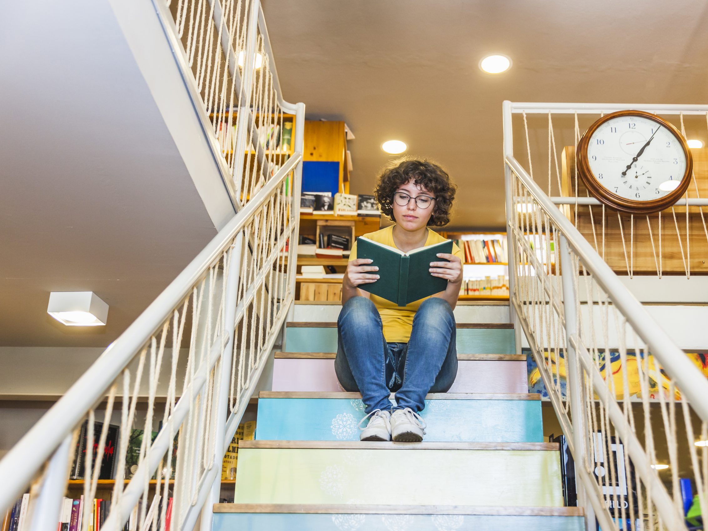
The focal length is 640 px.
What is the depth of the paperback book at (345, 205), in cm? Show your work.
Edge pixels: (333, 204), (357, 204)
Physical size ≈ 15.1 cm
Size in pixels = 357 - 333 = 24 px
Distance from the camera = focal length · physical size / size in pixels = 640 · 15.1 / 24 = 402.7 cm
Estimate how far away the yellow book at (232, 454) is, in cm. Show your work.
Edge pixels: (250, 421), (224, 480)
Physical size ≈ 33.6 cm
Size in pixels = √((250 - 224)² + (480 - 421)²) = 64 px
Distance from the camera = focal length · physical size / size in pixels = 640 · 33.6 / 64 = 336.0 cm
